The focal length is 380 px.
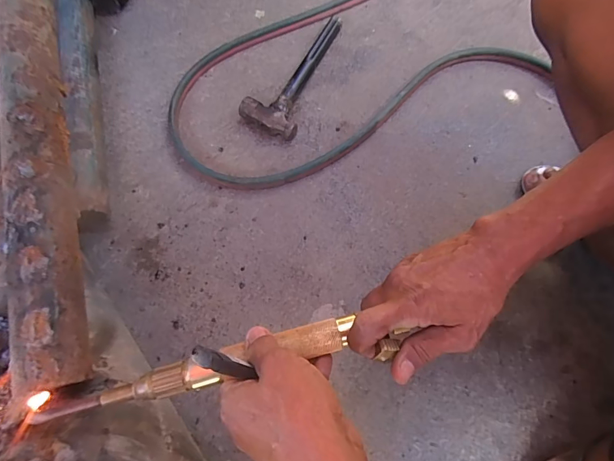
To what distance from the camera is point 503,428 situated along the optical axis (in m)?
0.498

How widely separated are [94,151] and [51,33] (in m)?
0.199

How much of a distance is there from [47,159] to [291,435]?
368 mm

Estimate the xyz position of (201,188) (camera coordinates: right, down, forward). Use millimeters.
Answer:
(-177, -72, 651)

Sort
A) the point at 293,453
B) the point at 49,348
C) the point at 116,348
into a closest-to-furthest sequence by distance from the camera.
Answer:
the point at 293,453, the point at 49,348, the point at 116,348

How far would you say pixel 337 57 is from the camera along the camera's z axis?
72.2 cm

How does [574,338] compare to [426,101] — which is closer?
[574,338]

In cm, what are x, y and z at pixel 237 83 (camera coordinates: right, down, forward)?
(-12.9, -27.6, 71.6)

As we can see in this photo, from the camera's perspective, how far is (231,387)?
0.922ft

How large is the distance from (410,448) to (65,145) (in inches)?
21.88

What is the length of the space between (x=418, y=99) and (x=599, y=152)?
0.420m

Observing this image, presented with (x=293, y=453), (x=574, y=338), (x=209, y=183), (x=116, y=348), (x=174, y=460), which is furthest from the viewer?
(x=209, y=183)

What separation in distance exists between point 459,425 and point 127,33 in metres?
0.904

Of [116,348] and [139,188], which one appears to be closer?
[116,348]

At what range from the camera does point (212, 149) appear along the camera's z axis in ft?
2.206

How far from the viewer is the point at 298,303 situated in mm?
577

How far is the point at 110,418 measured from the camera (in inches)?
14.22

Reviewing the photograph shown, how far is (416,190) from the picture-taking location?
0.621 m

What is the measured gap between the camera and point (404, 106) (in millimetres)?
669

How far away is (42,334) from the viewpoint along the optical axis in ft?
1.137

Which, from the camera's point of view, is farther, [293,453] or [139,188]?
[139,188]

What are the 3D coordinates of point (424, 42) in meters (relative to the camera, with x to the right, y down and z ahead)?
(0.225, -0.360, 0.716)

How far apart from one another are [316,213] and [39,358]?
1.300 ft
